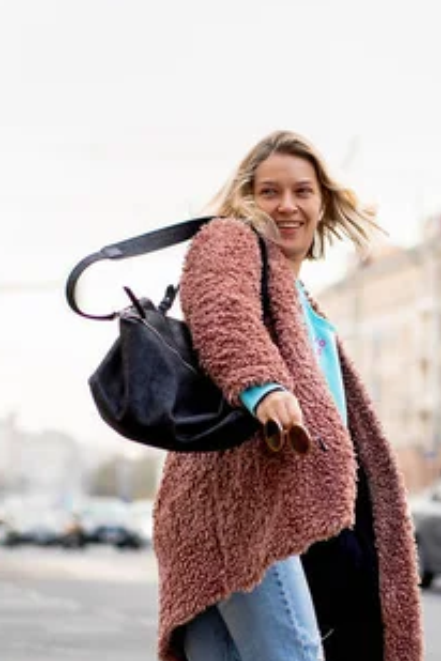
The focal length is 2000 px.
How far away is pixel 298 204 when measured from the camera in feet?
14.5

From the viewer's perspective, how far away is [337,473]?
4.08m

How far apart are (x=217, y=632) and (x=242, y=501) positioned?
0.39 m

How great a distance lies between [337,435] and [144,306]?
0.48m

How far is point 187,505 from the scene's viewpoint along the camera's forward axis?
4.18 m

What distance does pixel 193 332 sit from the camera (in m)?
4.08

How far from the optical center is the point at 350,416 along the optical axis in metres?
4.50

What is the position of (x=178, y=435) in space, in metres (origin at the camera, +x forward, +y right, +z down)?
(3.92, -0.08, 0.21)

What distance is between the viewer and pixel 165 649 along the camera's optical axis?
440cm

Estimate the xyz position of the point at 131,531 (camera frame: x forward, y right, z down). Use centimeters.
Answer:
(5880, -261, 591)

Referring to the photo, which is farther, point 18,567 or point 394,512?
point 18,567

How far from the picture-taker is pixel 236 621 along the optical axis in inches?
163

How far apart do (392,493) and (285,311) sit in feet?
1.69

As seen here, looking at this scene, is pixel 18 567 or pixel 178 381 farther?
pixel 18 567

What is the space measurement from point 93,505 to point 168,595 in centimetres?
5747

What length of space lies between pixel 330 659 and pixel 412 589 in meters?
0.24

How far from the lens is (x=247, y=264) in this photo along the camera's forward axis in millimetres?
4160

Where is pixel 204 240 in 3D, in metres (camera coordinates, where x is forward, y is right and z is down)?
(4.21, -0.03, -0.19)

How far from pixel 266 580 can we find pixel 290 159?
3.17 feet

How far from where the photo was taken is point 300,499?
405 cm
